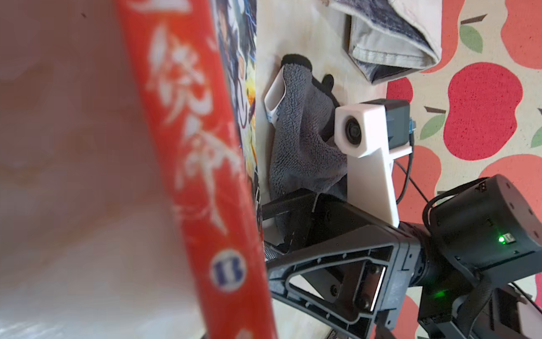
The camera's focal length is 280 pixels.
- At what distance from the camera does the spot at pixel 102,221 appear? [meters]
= 0.133
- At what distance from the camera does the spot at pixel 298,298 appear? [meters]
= 0.157
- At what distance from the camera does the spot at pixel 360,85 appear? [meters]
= 0.423
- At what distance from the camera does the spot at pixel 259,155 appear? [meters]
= 0.223
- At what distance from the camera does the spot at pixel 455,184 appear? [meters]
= 0.567
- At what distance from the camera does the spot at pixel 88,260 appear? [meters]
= 0.130
